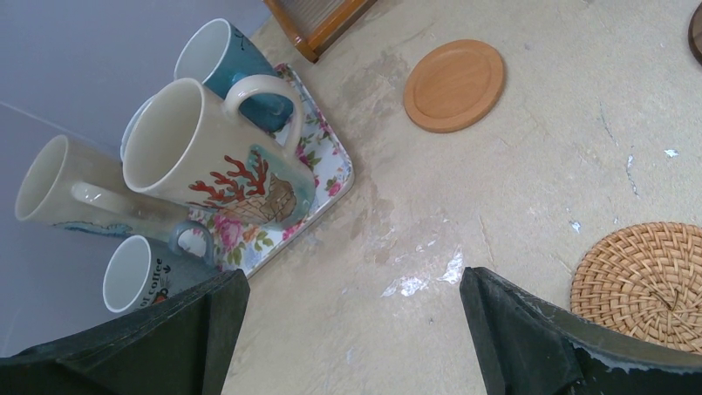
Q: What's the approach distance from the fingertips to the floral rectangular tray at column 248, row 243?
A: Around 6.2 in forward.
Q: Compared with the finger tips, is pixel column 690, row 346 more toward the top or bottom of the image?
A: Pixel column 690, row 346 is nearer the bottom of the image than the finger tips.
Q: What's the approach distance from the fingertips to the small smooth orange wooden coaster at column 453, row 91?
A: Around 8.3 in forward.
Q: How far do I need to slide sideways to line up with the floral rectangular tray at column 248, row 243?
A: Estimate: 4.9 in left.
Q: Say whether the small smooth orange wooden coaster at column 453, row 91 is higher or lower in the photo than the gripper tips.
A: The small smooth orange wooden coaster at column 453, row 91 is higher in the photo.
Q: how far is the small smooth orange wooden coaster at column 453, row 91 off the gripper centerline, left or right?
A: Should be 2.9 in right.
